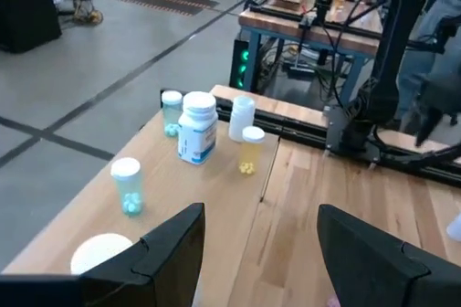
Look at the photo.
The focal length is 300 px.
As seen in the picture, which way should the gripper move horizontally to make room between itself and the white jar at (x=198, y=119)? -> right
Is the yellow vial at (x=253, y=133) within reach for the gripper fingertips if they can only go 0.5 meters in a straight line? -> Yes
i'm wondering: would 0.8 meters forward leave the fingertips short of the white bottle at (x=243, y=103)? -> No
